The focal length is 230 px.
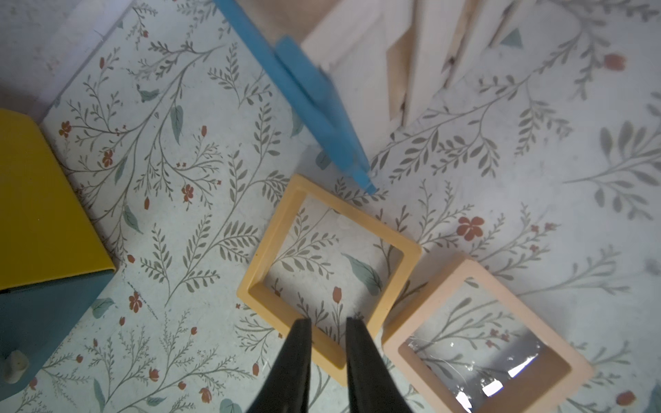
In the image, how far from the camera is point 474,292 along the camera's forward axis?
0.14 m

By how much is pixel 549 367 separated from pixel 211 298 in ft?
0.72

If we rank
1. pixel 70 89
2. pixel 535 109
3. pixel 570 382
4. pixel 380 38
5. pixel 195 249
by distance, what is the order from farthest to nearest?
1. pixel 70 89
2. pixel 195 249
3. pixel 535 109
4. pixel 570 382
5. pixel 380 38

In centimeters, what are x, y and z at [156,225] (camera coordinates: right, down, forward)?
(-15.4, 1.9, 20.7)

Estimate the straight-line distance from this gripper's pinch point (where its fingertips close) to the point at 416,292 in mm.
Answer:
74

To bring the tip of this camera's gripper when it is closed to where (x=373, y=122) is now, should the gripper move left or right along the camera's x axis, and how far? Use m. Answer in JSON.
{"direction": "right", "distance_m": 0.020}

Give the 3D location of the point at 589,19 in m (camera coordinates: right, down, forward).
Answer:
(0.143, -0.093, 0.125)

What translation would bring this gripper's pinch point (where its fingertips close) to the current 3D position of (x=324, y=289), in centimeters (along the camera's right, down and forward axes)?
(-0.3, 0.6, 6.7)

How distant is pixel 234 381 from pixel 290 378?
0.514 feet

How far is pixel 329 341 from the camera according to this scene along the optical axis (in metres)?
0.16

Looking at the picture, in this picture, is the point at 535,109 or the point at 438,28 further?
the point at 535,109

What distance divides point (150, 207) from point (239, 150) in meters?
0.10

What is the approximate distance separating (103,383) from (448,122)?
0.36m

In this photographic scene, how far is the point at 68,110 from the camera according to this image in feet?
0.81

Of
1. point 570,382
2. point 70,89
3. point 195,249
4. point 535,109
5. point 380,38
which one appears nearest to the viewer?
point 380,38

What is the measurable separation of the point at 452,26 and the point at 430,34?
0.042ft

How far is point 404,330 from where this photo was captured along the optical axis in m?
0.13

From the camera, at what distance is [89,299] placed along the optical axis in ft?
0.70

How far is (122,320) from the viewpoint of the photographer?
0.705 ft

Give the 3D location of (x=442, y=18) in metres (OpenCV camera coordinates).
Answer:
(0.037, -0.055, 0.074)

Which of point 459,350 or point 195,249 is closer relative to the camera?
point 459,350

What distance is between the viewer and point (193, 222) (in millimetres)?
196

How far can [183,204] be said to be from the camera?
0.654ft

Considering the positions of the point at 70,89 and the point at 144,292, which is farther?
the point at 70,89

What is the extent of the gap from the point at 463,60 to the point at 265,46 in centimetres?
10.6

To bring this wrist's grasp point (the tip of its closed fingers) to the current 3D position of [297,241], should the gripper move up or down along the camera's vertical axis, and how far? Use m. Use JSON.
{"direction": "up", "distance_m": 0.024}

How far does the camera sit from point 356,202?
15.8cm
